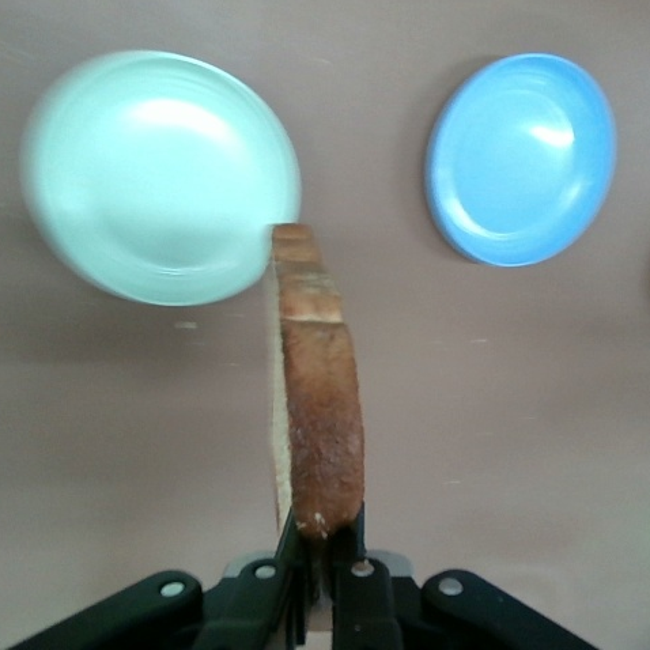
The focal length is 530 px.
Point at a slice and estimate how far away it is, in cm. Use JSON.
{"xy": [314, 400], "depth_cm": 12.8}
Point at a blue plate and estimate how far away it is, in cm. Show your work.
Pixel: (522, 159)
Edges: (521, 55), (521, 265)
Apparent span = 265 - 55 = 210 px
Actual span: about 19.7 cm
Depth = focal length * actual span / apparent span = 530 * 19.7 / 210 = 49.7 cm
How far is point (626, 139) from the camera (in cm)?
55.0
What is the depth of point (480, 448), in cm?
65.1
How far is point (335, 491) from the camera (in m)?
0.128
